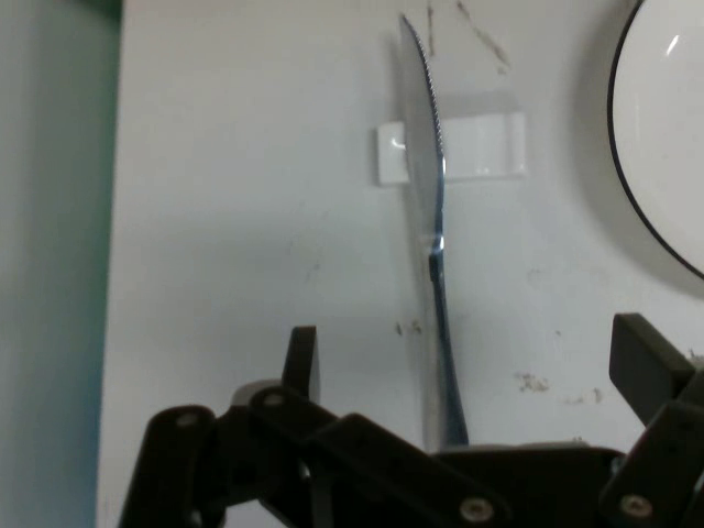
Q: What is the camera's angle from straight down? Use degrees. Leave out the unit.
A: 14
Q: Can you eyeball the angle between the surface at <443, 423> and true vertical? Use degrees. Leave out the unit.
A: 84
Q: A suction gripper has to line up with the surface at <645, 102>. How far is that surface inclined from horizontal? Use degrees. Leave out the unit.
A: 31
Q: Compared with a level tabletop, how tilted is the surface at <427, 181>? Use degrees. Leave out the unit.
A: 29
